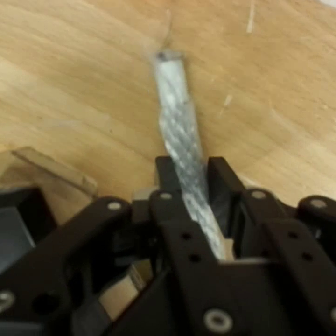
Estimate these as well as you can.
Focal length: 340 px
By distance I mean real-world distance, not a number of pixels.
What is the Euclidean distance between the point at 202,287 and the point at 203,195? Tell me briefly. Around 0.096 m.
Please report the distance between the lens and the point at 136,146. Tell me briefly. I'd estimate 0.176 m.
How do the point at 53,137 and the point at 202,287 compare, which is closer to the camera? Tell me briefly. The point at 202,287 is in front.
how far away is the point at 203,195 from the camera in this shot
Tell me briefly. Somewhere near 0.170 m.
